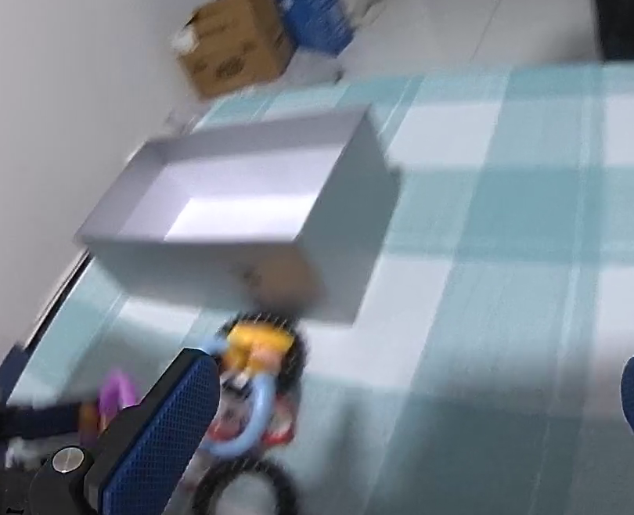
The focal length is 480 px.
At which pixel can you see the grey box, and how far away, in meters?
(254,212), 0.327 meters

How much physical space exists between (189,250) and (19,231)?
987 mm

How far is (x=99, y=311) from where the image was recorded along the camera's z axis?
330 millimetres

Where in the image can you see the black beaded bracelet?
(246, 509)

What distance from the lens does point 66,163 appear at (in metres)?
1.05

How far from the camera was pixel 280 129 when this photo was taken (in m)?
0.28

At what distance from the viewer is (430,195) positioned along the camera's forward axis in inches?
10.74

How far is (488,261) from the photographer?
224mm

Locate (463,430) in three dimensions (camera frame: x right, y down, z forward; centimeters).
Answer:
(5.5, 6.9, 17.6)

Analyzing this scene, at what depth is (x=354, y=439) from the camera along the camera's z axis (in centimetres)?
19.4

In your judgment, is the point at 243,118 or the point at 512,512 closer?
the point at 512,512

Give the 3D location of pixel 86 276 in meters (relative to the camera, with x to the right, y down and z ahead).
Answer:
(-0.192, 0.019, 0.366)

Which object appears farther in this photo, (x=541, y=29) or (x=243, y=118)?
(x=541, y=29)

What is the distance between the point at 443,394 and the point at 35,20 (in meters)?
1.17

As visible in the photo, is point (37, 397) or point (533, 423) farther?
point (37, 397)

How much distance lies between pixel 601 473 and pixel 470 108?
25.6 cm

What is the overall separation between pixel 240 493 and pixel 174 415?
0.423 ft

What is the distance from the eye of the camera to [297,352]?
229 mm

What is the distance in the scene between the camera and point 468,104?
318 mm
